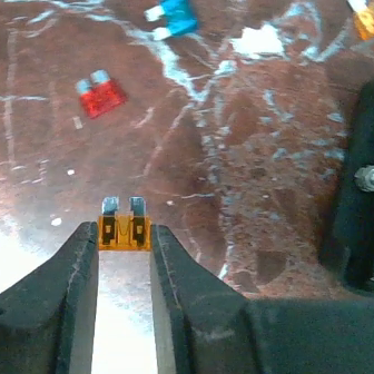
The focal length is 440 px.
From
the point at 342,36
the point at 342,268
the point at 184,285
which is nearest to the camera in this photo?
the point at 184,285

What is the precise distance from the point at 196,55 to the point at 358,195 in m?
0.09

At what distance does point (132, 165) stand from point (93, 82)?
0.04 metres

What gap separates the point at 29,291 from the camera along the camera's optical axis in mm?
82

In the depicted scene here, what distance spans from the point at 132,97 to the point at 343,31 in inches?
3.69

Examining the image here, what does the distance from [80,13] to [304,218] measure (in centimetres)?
13.7

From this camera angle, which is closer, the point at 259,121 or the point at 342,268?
the point at 342,268

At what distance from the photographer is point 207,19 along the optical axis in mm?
194

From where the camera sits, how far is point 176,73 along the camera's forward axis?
0.20 metres

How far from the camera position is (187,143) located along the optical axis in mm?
198

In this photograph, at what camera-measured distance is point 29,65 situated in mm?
198

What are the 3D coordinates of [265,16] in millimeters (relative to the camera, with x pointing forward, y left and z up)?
(193, -34, 74)

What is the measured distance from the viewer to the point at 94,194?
0.20m

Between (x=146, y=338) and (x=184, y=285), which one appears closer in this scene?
(x=184, y=285)

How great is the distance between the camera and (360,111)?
0.19 meters

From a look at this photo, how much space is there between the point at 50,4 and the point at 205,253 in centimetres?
13.5

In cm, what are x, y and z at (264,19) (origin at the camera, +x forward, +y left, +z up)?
(19.3, -3.3, 7.3)

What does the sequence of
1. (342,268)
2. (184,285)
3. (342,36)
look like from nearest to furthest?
(184,285) → (342,268) → (342,36)

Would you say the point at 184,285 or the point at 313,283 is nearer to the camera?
the point at 184,285

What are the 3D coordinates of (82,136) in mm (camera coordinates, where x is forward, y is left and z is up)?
(199, 49, 24)

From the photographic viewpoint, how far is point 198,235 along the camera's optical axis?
7.90 inches

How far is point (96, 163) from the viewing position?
0.20 m

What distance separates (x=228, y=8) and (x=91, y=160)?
0.09 m
